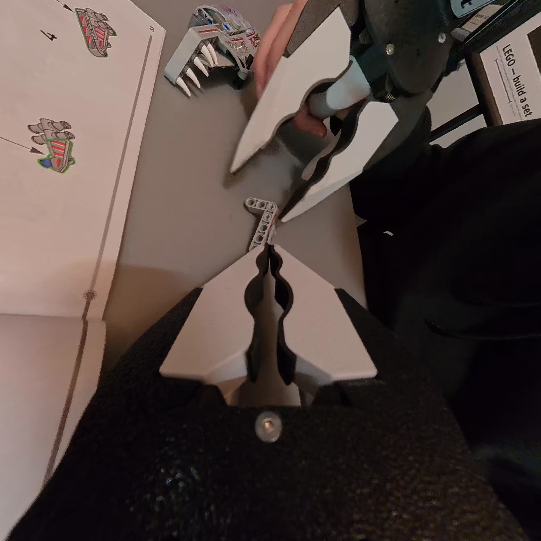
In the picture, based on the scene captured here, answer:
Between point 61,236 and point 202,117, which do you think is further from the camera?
point 202,117

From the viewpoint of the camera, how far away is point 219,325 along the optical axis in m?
0.080

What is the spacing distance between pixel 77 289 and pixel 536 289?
1.006 ft

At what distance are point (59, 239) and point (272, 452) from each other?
0.343ft

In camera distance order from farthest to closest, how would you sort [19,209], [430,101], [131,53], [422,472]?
[430,101] → [131,53] → [19,209] → [422,472]

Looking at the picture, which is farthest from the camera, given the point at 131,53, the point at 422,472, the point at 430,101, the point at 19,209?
the point at 430,101

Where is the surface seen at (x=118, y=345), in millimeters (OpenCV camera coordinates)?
(-64, 31, 95)

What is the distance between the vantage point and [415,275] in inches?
9.39

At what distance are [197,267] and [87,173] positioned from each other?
64mm

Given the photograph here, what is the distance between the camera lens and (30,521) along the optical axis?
4.0 cm

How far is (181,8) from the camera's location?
6.70 inches

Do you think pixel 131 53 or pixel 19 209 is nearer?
pixel 19 209

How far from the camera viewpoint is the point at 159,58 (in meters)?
0.145

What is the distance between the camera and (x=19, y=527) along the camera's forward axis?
0.040 m

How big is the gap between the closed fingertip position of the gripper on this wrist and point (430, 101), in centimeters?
272.9

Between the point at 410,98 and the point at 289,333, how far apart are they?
177 millimetres

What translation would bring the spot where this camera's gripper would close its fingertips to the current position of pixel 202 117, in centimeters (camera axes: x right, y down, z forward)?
(-4.8, -9.2, 0.6)

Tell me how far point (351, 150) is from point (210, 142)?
96mm

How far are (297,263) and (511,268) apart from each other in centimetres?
21.3

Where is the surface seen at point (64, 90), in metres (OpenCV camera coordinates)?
(-0.094, -0.082, 0.104)

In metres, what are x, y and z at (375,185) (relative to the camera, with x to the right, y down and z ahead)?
(0.139, -0.113, 0.301)

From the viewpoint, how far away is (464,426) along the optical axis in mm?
193

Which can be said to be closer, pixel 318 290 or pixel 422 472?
pixel 422 472

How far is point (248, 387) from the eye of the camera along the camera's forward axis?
0.132m

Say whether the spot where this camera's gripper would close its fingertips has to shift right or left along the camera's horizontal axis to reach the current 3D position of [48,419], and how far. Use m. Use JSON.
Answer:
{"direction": "left", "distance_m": 0.059}

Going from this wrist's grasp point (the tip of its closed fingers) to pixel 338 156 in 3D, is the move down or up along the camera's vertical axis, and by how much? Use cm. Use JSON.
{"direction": "up", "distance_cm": 5.9}

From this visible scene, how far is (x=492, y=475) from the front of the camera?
0.601 feet
